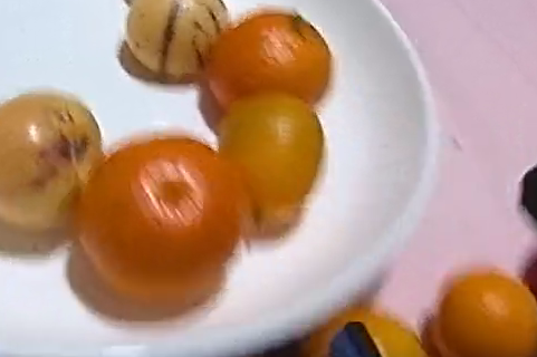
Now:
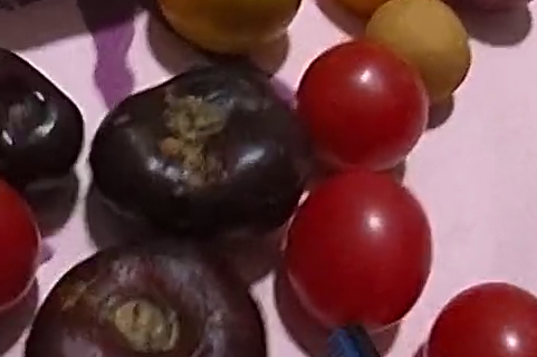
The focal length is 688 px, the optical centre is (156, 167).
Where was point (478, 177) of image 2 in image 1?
out of view
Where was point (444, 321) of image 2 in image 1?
out of view
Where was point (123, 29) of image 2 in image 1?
out of view
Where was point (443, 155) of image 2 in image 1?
out of view
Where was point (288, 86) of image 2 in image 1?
out of view
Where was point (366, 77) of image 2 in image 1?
out of view
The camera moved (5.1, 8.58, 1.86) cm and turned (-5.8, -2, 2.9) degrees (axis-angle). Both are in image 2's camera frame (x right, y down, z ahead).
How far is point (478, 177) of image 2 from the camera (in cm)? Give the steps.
Match in image 1: out of view, so can't triangulate
Depth by eye ≈ 15.9 cm
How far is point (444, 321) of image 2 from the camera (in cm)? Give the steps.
Match in image 1: out of view, so can't triangulate
Depth by eye ≈ 10.7 cm
